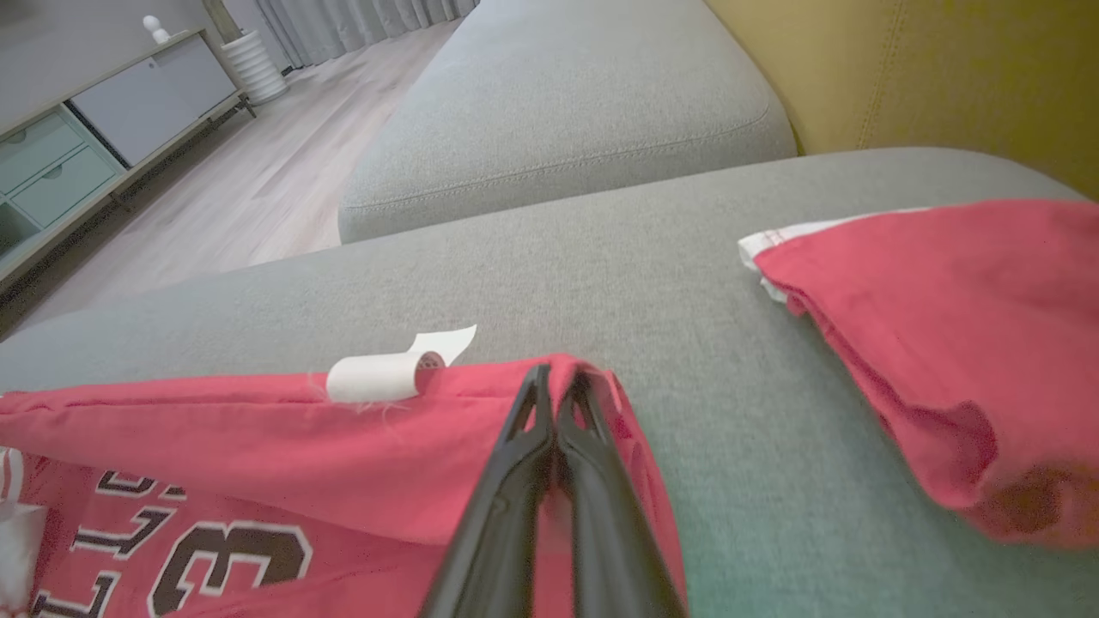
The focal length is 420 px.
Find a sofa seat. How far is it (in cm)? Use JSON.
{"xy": [578, 97], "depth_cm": 48.7}
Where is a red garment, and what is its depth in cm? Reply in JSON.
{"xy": [948, 293], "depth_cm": 13.5}
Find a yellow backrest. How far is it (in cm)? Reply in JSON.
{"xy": [967, 74], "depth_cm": 31.1}
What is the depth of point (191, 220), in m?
1.614
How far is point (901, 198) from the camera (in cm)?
24.8
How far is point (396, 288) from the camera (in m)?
0.286
